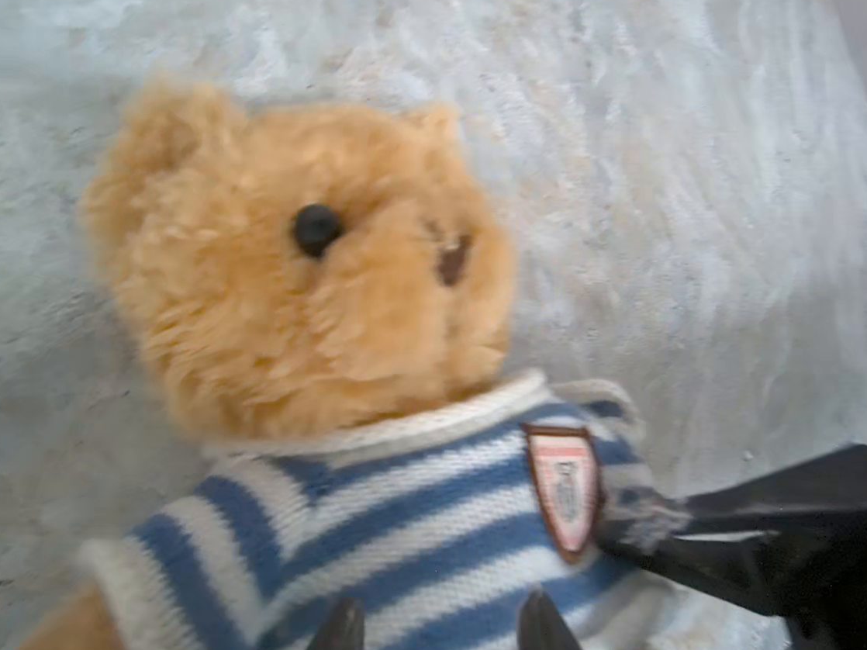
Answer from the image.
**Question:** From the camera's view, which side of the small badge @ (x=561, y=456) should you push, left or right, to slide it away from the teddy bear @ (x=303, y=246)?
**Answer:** Left

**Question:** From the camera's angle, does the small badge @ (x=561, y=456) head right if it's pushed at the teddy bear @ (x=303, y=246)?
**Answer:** No

